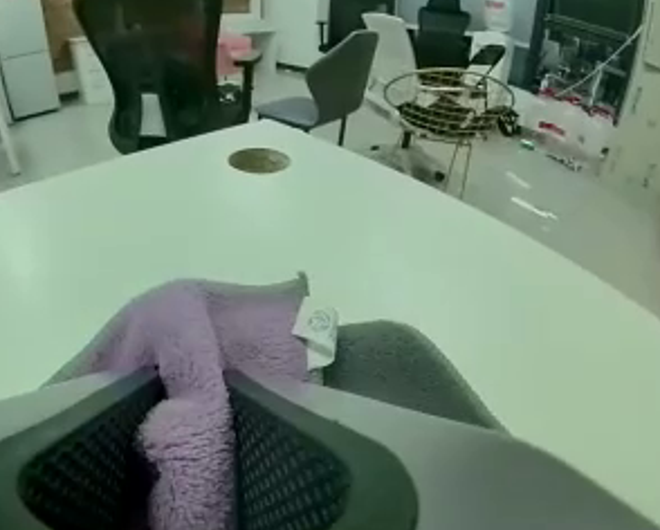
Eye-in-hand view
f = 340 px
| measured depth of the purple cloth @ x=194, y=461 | 0.09 m |
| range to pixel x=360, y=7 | 3.53 m |
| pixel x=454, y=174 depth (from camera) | 2.20 m |
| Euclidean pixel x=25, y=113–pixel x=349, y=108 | 3.12 m |
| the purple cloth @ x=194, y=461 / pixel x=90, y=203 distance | 0.22 m |
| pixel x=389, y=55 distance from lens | 1.50 m |
